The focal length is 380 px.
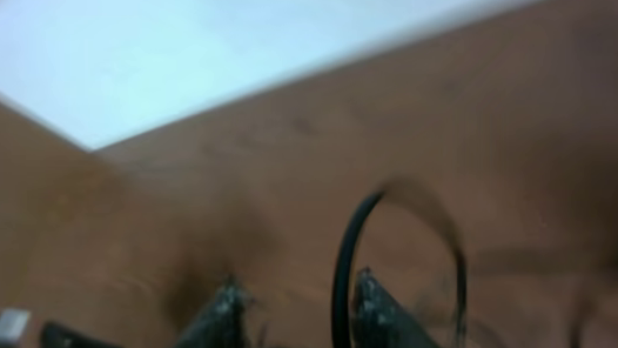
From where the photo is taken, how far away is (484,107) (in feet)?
1.254

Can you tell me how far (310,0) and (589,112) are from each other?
1.075ft

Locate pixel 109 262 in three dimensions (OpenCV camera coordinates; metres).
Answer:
(-0.345, 0.154, 0.639)

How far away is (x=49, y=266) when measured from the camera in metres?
0.768

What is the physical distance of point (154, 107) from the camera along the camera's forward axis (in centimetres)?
74.5

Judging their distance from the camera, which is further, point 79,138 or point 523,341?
point 79,138

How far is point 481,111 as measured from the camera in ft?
1.252

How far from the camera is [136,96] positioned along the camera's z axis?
724mm

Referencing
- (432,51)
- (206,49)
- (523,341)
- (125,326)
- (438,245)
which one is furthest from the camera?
(206,49)

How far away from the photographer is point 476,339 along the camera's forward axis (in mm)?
290

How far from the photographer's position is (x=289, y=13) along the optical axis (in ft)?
1.669

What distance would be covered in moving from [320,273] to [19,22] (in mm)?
644

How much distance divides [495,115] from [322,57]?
0.906 feet

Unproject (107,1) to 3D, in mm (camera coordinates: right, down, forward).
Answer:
(-295, -252, 537)

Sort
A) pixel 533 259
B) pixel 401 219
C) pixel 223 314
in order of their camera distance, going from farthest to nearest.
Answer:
pixel 401 219, pixel 533 259, pixel 223 314

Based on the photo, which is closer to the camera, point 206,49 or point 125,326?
point 125,326

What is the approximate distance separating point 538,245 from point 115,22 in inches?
24.26

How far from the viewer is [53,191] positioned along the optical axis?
896mm

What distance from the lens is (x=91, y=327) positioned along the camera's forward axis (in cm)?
57.5

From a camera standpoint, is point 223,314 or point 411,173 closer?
point 223,314

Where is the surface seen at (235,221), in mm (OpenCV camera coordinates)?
(-99, 64, 507)

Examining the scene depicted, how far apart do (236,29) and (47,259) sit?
65.3cm

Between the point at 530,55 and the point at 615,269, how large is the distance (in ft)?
0.699
